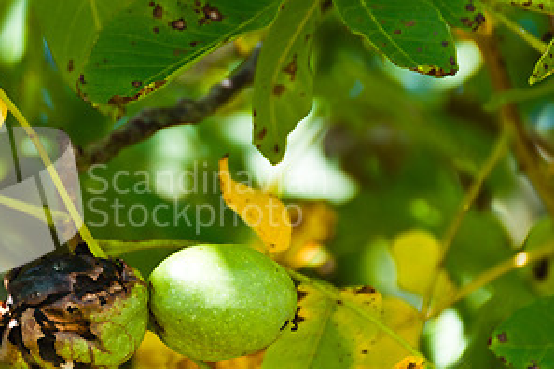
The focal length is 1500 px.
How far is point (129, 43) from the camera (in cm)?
48.2
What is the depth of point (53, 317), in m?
0.428
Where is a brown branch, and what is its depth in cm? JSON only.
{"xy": [168, 116], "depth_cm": 61.1}
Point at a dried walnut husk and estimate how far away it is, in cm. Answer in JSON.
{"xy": [69, 317], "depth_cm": 42.7}
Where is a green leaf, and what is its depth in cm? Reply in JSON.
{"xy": [166, 38], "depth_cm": 48.3}
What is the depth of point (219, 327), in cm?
43.4
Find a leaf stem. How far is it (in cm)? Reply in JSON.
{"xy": [27, 129], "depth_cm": 45.6}
